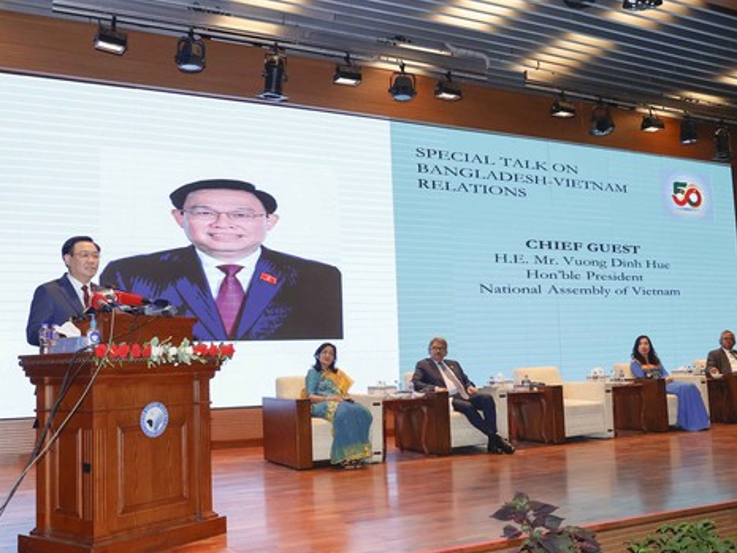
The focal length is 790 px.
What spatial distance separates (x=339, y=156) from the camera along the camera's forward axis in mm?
7977

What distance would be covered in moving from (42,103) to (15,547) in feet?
14.1

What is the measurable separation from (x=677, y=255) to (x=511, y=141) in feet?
9.44

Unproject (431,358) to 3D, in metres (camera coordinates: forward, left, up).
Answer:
(7.15, -0.57, -0.74)

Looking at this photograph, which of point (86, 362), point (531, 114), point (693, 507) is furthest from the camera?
point (531, 114)

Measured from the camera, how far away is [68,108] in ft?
22.2

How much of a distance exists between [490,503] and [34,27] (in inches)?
213

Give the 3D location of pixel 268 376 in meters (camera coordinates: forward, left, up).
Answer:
(7.37, 0.94, -0.94)

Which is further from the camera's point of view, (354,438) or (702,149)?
(702,149)

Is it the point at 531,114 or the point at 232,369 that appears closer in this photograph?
the point at 232,369

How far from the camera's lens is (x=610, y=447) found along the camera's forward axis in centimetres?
704

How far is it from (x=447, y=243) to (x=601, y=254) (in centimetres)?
226

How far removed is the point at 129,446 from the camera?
3.40 metres

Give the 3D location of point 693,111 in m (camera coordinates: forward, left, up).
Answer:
(10.32, -4.14, 2.11)

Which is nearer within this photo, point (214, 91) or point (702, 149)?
point (214, 91)

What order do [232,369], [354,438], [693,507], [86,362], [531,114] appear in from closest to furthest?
[86,362] → [693,507] → [354,438] → [232,369] → [531,114]

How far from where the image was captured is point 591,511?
414cm

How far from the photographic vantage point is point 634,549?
2.59 metres

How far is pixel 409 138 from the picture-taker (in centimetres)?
849

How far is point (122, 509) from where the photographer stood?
132 inches

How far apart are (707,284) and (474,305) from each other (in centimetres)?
386

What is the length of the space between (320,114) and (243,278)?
1.92m

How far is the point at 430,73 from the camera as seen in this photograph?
8652 millimetres
